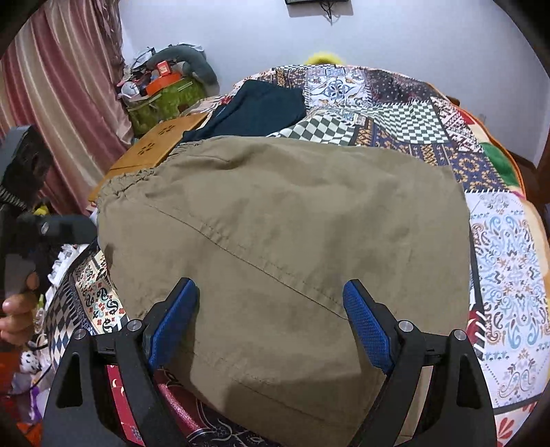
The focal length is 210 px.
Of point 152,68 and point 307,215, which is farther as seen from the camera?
point 152,68

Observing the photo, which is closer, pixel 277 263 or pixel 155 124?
pixel 277 263

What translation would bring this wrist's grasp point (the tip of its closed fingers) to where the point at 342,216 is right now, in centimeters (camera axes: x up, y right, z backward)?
(4.4, 4.6, -0.3)

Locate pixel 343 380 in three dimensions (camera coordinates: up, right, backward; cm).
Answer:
(-7.5, 3.7, -8.0)

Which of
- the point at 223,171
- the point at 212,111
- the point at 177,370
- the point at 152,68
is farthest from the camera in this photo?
the point at 152,68

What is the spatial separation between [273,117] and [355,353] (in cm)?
46.9

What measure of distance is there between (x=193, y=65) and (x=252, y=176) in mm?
1658

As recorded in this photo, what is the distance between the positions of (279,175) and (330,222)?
3.00 inches

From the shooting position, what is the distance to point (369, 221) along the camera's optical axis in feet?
0.433

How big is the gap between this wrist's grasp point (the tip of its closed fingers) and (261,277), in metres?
0.016

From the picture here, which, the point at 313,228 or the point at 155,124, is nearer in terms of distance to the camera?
the point at 313,228

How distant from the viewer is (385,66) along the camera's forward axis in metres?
0.935

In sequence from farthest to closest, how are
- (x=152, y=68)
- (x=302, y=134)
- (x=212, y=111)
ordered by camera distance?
(x=152, y=68) → (x=212, y=111) → (x=302, y=134)

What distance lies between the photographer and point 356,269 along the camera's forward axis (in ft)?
0.385

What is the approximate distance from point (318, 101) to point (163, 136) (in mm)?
582

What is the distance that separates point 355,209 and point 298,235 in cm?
4.4

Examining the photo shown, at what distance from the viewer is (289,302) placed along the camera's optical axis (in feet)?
0.356

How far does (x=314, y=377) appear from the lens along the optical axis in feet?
0.273

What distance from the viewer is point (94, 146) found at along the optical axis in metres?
1.111

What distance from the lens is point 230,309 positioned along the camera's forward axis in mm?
105

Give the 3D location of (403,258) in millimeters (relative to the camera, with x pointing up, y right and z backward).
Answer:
(-21, 94, -126)

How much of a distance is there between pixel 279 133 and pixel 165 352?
292mm

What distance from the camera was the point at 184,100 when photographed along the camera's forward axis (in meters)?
1.304

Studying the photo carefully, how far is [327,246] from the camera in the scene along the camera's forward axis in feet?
0.408

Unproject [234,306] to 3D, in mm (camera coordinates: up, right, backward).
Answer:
(-41, -18, -107)

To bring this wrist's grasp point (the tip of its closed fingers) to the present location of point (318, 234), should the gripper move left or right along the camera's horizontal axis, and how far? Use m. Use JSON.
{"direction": "right", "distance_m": 0.030}

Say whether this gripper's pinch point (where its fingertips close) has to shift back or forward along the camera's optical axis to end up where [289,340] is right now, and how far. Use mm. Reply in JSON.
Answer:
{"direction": "back", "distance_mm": 33}
